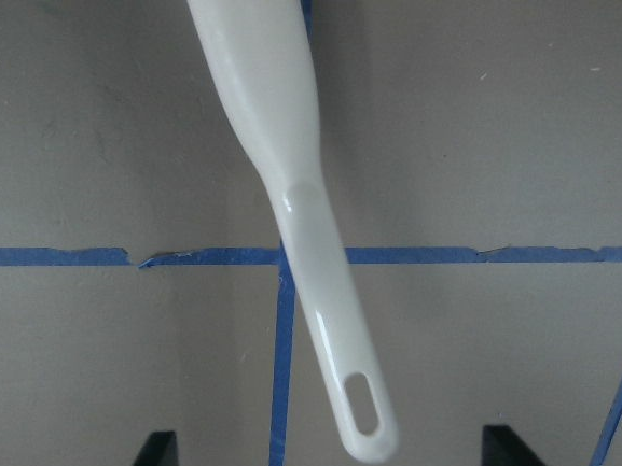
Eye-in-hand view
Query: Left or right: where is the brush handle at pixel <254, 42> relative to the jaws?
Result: Left.
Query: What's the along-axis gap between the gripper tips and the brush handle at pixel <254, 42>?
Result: ~3 cm.
